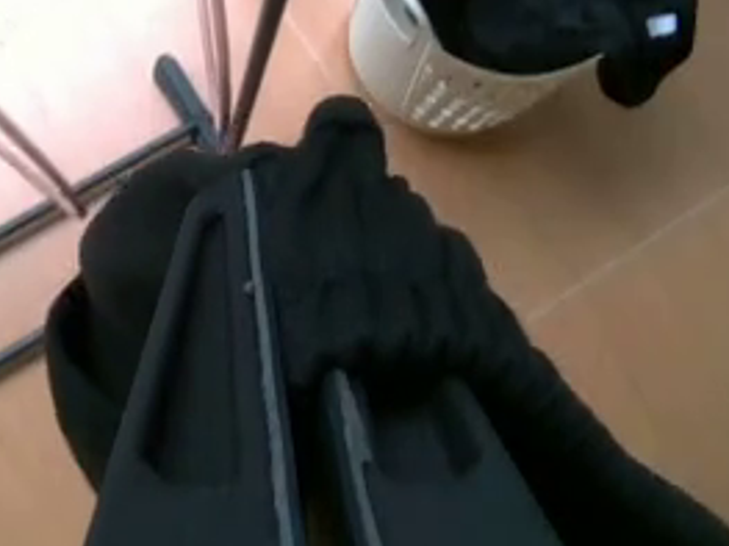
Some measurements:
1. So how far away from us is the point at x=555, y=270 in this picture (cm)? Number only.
145.8
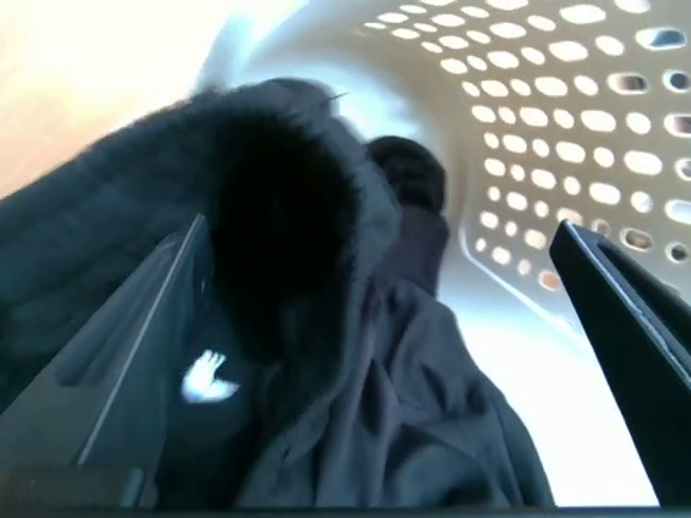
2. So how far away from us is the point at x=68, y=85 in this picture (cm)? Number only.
40.4
